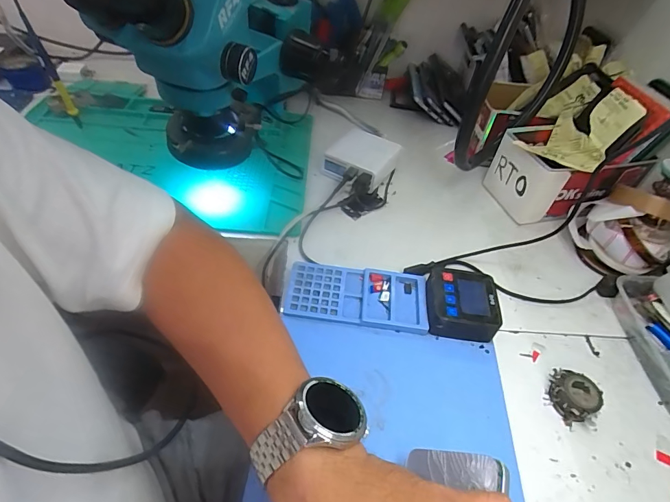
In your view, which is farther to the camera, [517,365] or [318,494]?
[517,365]

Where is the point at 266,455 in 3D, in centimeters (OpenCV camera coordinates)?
(-4.0, 11.8, 22.9)

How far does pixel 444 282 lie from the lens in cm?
42.4

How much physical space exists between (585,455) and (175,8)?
50.7 centimetres

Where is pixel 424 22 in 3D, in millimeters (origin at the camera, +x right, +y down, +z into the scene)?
(188, -481, 845)

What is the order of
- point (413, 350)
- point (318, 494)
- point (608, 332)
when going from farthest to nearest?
point (608, 332)
point (413, 350)
point (318, 494)

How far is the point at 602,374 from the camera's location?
0.41 meters

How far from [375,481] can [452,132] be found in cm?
64.2

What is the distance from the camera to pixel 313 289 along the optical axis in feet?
1.42

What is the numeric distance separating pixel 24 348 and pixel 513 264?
0.49 m

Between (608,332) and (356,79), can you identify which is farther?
(356,79)

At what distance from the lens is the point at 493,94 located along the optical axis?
661mm

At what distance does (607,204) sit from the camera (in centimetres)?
49.4

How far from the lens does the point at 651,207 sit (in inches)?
18.31

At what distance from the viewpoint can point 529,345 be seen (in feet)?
1.39

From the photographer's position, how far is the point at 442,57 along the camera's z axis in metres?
0.78

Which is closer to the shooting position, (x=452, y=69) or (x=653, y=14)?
(x=653, y=14)

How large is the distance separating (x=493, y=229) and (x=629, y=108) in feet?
0.67

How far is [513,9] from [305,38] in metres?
0.22

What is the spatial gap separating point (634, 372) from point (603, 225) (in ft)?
0.58

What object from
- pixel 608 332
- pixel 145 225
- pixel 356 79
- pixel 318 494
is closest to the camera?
pixel 318 494

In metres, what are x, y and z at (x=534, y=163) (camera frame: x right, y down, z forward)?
(0.256, -0.112, 0.515)

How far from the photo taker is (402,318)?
0.41 m
